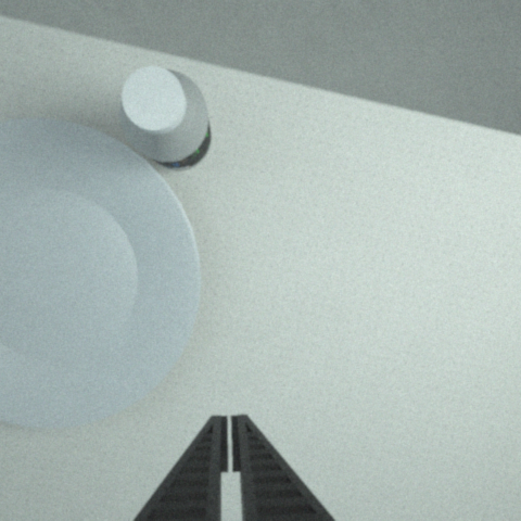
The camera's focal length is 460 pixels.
> Which direction, up or down in its own view, must the hand go to point right at the plate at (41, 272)?
The gripper should go up.
> Which side of the fingers is the plate on, and how far over? In cm, please.
14.6 cm left or so.
> Which is closer to the manipulator's fingertips, the bottle or pixel (300, 144)?
The closer one is the bottle.
> Suppose you drive the end effector forward by 40 cm. Would you still come up short of the plate?
nope
